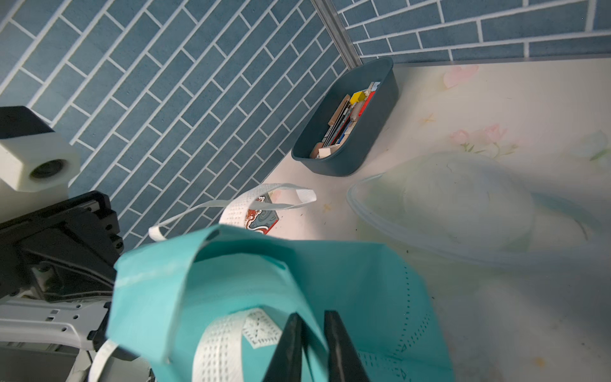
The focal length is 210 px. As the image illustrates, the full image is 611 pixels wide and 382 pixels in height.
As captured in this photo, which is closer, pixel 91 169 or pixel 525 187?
pixel 525 187

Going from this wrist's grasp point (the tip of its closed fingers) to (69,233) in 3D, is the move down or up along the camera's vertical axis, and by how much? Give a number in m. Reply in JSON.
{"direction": "up", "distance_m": 0.023}

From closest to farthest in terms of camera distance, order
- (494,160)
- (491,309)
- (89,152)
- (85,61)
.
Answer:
(491,309) → (494,160) → (85,61) → (89,152)

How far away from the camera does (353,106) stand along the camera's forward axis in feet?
1.595

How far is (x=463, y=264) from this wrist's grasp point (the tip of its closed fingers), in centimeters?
21.1

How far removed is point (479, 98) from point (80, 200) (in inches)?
19.49

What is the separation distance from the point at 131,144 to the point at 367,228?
613 millimetres

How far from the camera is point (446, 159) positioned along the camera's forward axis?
30.3 centimetres

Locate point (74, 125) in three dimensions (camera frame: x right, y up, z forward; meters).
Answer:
(-0.542, 0.156, 0.494)

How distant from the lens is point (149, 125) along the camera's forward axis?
548 mm

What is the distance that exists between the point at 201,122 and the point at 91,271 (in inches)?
19.61

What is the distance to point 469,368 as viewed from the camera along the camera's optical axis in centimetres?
18.5

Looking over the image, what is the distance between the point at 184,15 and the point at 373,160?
0.527m

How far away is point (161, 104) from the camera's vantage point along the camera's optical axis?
53.9 centimetres

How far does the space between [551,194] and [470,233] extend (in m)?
0.078

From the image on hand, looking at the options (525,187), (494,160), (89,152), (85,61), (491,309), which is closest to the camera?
(491,309)

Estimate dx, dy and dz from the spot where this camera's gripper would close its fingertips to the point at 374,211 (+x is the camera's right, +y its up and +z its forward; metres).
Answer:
(0.102, 0.031, 0.238)

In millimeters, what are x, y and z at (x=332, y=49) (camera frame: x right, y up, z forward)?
(71, 413, 638)

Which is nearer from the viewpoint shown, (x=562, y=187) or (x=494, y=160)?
(x=562, y=187)

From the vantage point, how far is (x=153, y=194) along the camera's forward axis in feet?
2.026

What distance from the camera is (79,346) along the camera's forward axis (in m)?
0.346

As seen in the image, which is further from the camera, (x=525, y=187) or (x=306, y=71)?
(x=306, y=71)

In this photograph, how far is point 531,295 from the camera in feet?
0.605

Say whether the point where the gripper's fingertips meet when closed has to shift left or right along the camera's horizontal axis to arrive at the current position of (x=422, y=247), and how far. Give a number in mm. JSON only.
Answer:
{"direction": "right", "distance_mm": 138}

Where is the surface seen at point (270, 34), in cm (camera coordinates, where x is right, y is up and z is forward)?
(-10.0, 40.3, 56.7)

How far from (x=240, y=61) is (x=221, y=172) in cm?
29.6

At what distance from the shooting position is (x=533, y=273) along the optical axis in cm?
19.1
